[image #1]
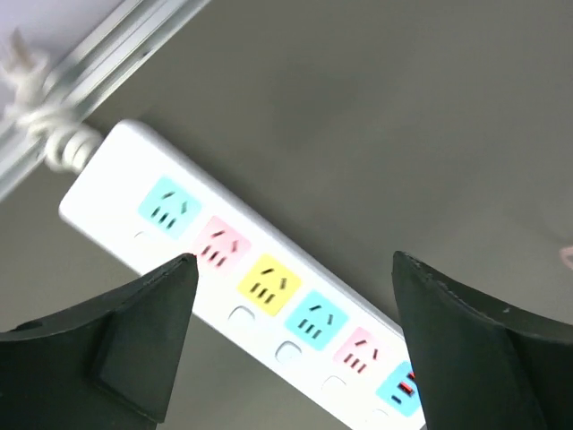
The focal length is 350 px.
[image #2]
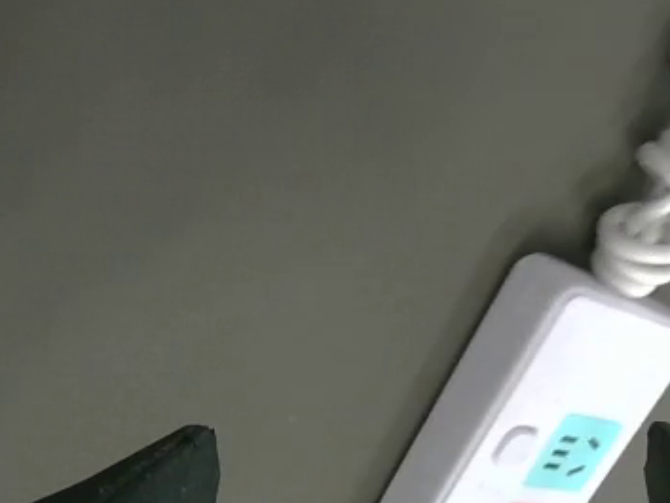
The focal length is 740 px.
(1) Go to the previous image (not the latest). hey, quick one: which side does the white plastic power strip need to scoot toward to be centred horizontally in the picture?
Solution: Right
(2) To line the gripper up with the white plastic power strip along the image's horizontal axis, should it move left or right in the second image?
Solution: Right
